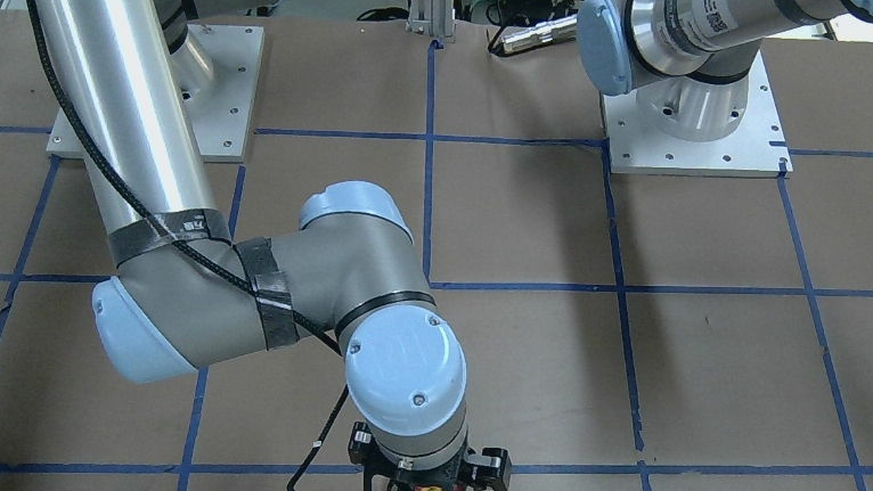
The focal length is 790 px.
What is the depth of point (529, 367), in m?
0.921
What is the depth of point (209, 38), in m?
1.143
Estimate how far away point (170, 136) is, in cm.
53.6
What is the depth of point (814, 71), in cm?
120.4
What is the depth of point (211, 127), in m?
1.064
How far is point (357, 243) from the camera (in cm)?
55.5
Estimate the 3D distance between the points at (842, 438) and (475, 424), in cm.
41.5
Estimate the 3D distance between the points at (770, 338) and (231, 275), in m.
0.663
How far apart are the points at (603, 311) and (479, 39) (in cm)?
50.2
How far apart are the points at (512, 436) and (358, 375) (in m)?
0.399
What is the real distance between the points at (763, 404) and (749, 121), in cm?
44.4
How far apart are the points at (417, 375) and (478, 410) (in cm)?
40.2
